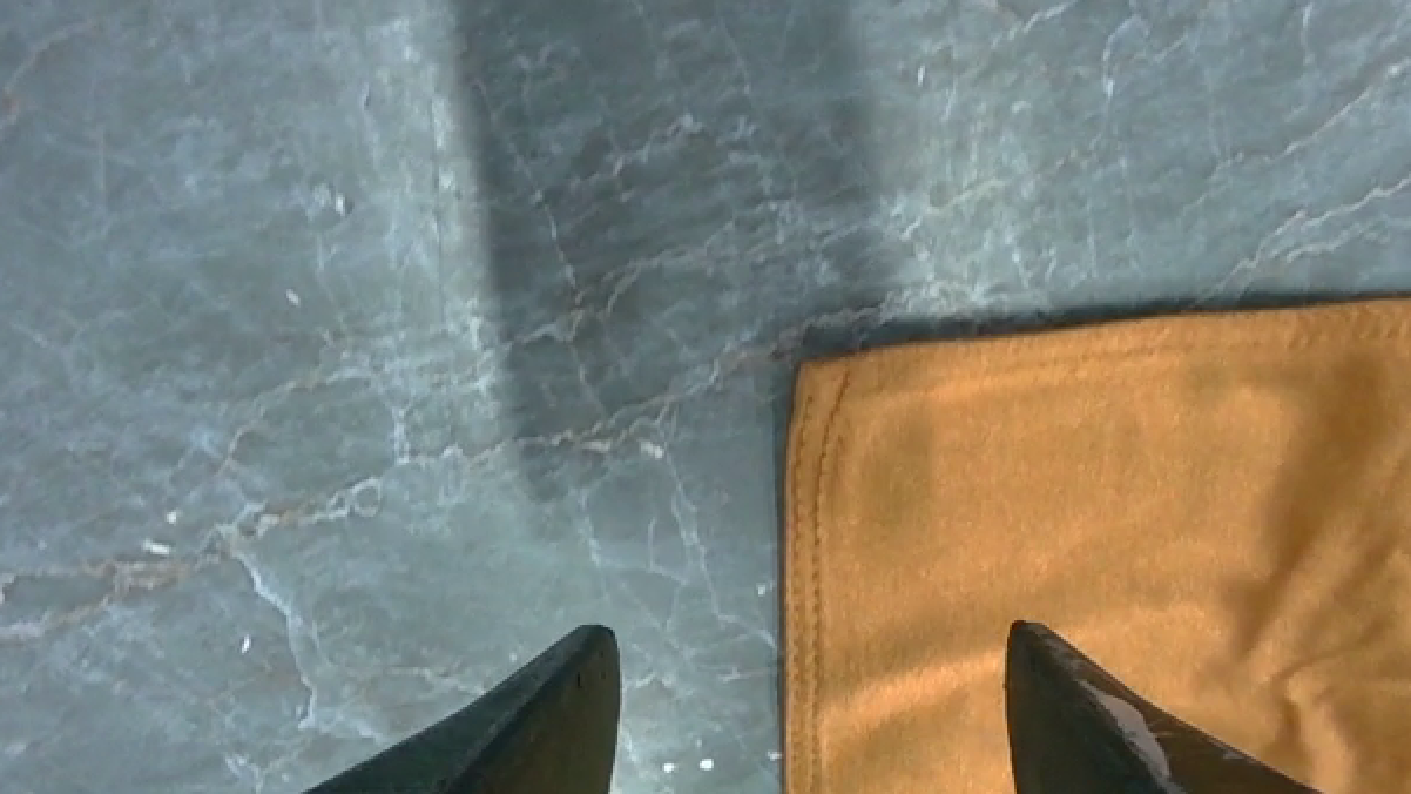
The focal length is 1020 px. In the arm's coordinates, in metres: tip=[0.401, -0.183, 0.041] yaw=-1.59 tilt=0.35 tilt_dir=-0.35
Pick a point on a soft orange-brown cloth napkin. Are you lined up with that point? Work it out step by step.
Soft orange-brown cloth napkin: at (1402, 527)
Going straight down, the gripper lands at: (790, 545)
Error right in the picture ≈ 0.115 m
Error up in the picture ≈ -0.006 m
Picture right, in the arm's axes = (cos(yaw), sin(yaw)) = (cos(-1.59), sin(-1.59)) = (-0.019, -1.000)
Picture up, in the arm's axes = (-sin(yaw), cos(yaw)) = (1.000, -0.019)
Move = error right × picture right + error up × picture up = 0.115 × (-0.019, -1.000) + (-0.006) × (1.000, -0.019) = (-0.008, -0.115) m
Goal = tip + move = (0.401, -0.183) + (-0.008, -0.115) = (0.393, -0.298) m
Distance to move = √((-0.008)² + (-0.115)²) = 0.115 m
Lined up (within 0.02 m)? 0.115 ≥ 0.02, so no
